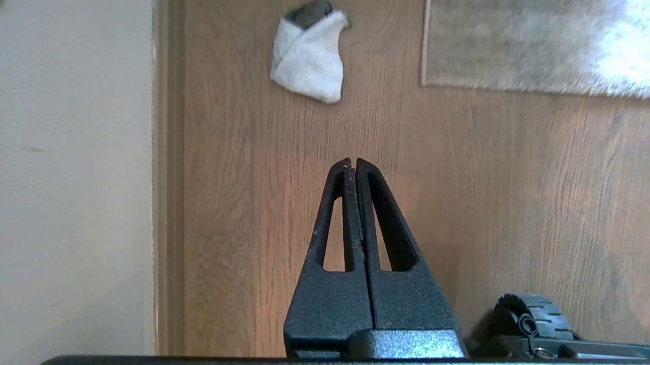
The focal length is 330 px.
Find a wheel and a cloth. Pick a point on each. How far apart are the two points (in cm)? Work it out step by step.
Wheel: pixel (515, 305), depth ≈ 53.7 cm
Cloth: pixel (307, 64), depth ≈ 51.3 cm
Difference in the image plane ≈ 51.0 cm
Depth difference = 53.7 - 51.3 = 2.4 cm
Straight-line distance = √(difference in the image plane² + depth difference²) = √(51.0² + 2.4²) = 51.1 cm
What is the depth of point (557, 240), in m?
0.590
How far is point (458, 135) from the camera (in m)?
0.570
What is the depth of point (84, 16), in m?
0.341
